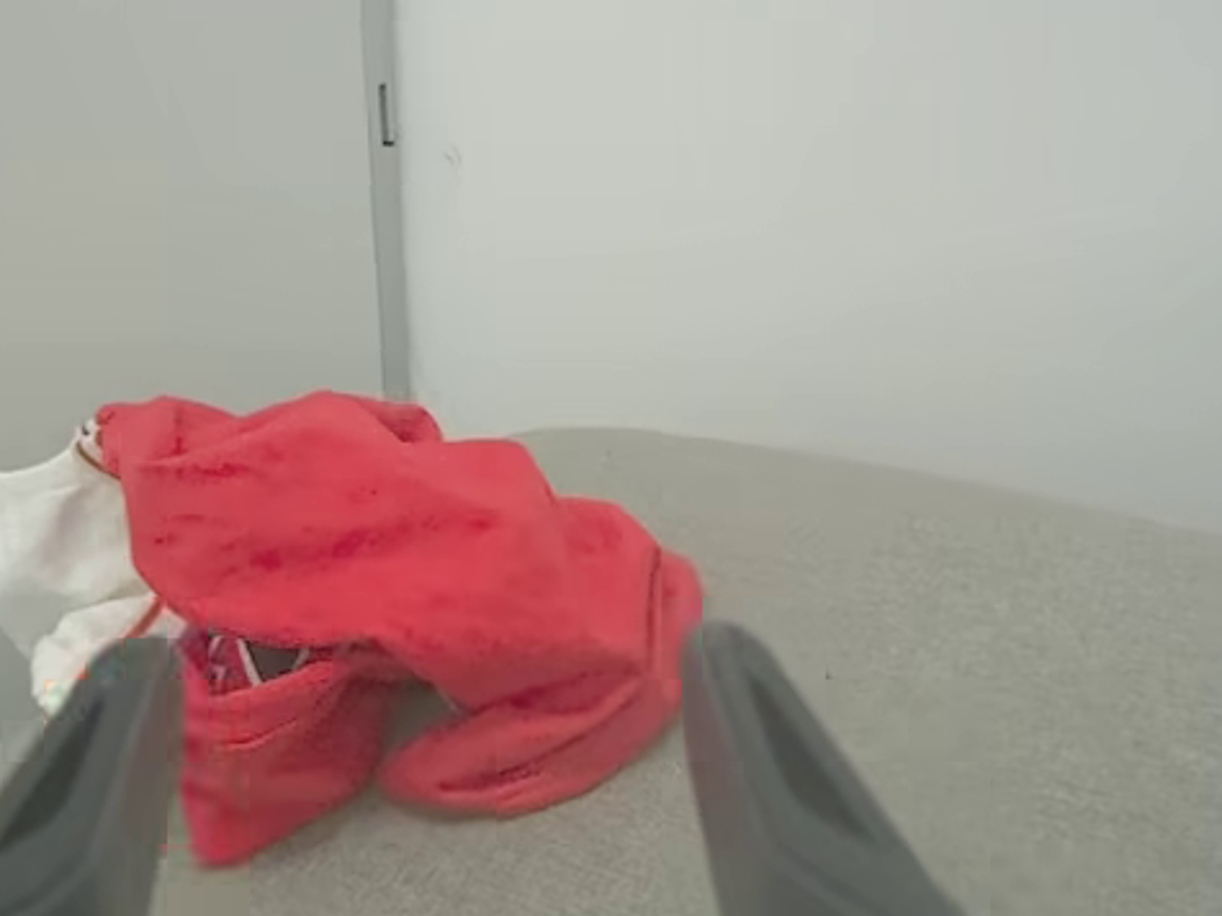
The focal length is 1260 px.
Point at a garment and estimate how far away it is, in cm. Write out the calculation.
Location: (392, 577)
Opposite edges: (366, 396), (439, 812)
Size in pixels = sqrt((439 - 366)^2 + (812 - 396)^2) = 422 px
True size ≈ 11.2 cm
Depth = focal length * true size / size in pixels = 1260 * 11.2 / 422 = 33.4 cm
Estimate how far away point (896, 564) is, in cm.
42.6
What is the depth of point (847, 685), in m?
0.359
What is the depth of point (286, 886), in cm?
30.7
